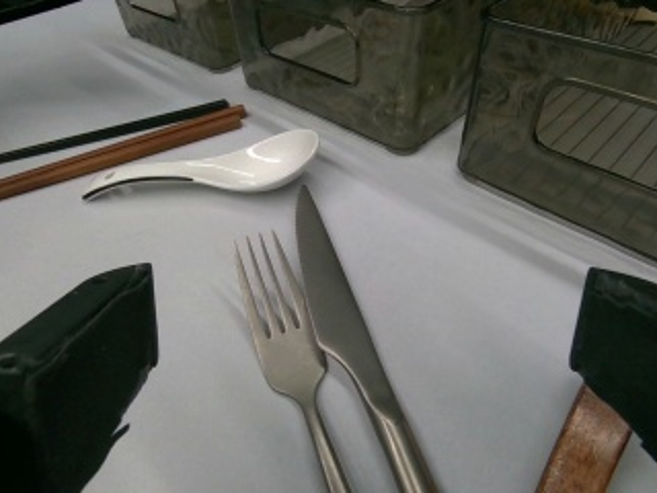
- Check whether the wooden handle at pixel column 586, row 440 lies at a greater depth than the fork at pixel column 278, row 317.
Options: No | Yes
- No
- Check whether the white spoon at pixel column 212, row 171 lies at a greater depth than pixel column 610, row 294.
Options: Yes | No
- Yes
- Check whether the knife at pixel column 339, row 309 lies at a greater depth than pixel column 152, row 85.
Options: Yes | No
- No
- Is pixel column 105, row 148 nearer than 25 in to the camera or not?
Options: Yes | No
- Yes
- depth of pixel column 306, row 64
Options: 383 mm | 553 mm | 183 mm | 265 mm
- 265 mm
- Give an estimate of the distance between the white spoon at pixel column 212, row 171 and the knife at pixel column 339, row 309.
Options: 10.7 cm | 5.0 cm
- 10.7 cm
